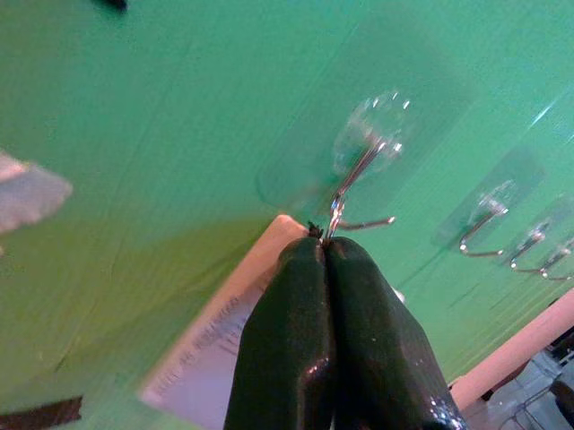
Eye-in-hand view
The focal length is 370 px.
| distance from the spot at x=296, y=337 to the spot at x=397, y=42 (centimetres) | 7.3 |
| depth at the spot at x=451, y=163 (centimetres) | 12.4 |
| lens-to-spot at x=60, y=163 distance (centimetres) | 7.3 |
| measured distance the spot at x=120, y=254 to the spot at x=451, y=163 (centimetres) | 10.6 |
| range delta the spot at x=466, y=119 minus the spot at x=296, y=337 (centimetres) | 5.3 |
